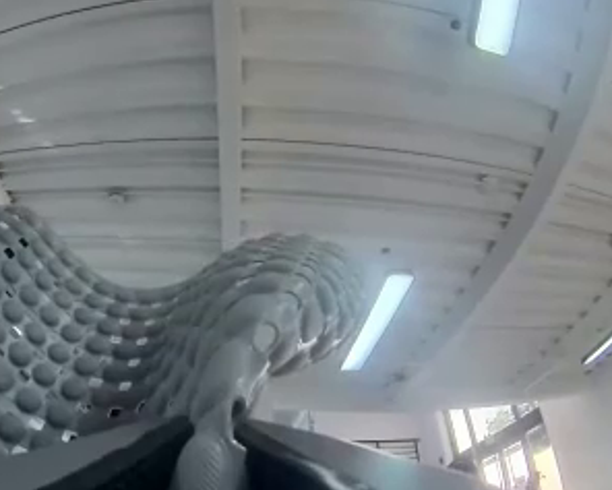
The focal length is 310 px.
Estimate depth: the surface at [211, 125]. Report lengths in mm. 1479 millimetres
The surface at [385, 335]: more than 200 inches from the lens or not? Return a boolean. false
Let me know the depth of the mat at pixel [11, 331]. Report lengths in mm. 133 millimetres
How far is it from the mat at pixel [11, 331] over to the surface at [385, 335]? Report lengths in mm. 2940 millimetres
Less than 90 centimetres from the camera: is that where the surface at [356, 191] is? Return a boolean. false
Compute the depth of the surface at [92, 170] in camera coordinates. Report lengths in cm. 151 centimetres
